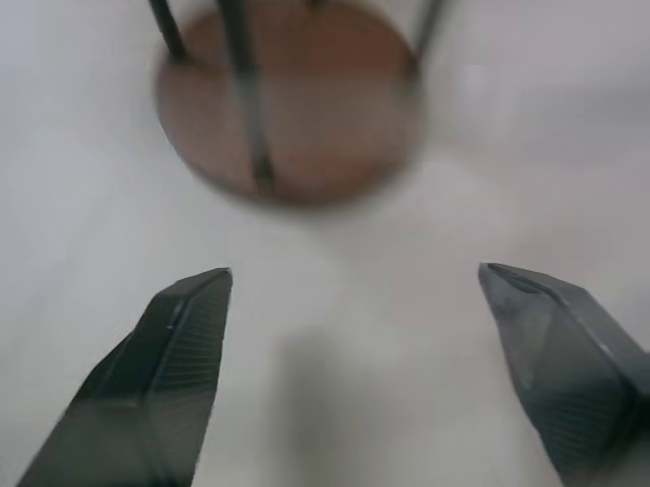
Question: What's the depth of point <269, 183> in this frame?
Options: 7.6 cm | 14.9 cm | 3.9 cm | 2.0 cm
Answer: 14.9 cm

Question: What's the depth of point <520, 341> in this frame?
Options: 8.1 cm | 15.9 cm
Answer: 8.1 cm

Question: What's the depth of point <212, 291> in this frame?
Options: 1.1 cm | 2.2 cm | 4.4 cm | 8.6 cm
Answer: 8.6 cm

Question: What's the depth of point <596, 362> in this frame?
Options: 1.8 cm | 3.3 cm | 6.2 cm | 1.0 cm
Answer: 6.2 cm

